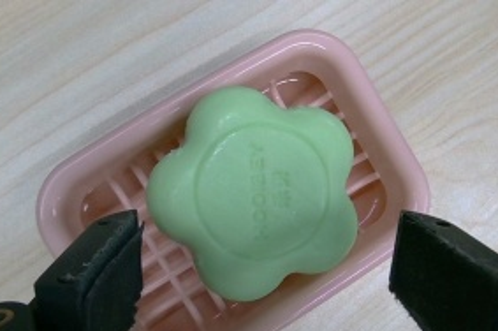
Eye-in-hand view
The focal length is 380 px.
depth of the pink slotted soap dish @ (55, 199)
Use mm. Roughly 125 mm
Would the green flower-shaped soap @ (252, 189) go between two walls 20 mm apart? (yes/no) No
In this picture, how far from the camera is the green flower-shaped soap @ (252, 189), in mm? Roughly 107 mm
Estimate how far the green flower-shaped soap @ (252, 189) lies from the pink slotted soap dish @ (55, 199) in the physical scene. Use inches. Roughly 3 in
